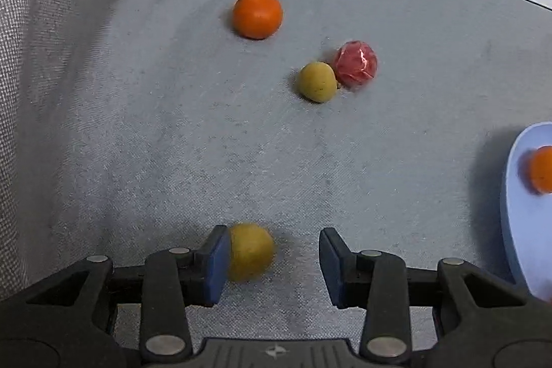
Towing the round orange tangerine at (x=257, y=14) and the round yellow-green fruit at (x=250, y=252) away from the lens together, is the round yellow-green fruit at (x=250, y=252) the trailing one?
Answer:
yes
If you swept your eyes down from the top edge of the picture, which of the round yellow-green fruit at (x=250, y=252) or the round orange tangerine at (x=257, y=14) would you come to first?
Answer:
the round orange tangerine
